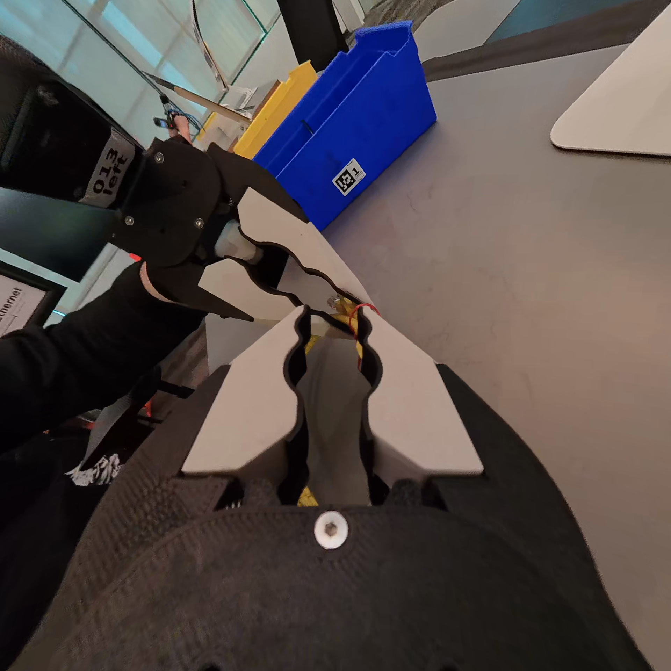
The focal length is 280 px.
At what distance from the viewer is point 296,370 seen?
0.338 feet

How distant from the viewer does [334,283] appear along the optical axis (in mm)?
167

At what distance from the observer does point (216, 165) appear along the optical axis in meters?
0.162

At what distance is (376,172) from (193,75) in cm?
509.1

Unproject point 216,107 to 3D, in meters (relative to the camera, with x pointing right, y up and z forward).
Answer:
(-0.376, 0.719, 0.889)

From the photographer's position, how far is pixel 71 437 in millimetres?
534

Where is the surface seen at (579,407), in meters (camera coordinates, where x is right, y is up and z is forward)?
(0.133, -0.039, 0.153)

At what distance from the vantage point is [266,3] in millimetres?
3664

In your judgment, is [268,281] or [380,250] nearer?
[268,281]

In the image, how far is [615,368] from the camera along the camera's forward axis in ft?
0.495

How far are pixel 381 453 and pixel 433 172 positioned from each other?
351 mm

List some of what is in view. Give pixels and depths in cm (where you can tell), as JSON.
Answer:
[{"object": "blue bin", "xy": [348, 120], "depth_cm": 33.7}, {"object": "yellow bin", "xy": [276, 109], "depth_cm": 71.4}, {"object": "cord", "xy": [348, 319]}]

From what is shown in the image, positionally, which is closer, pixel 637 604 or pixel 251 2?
pixel 637 604

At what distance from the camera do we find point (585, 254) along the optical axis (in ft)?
0.607

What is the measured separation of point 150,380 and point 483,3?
0.779 meters

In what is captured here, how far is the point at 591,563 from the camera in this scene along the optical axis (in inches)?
1.93

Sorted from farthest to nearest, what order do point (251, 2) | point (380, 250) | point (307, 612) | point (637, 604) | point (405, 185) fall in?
point (251, 2), point (405, 185), point (380, 250), point (637, 604), point (307, 612)

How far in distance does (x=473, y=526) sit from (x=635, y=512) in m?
0.140
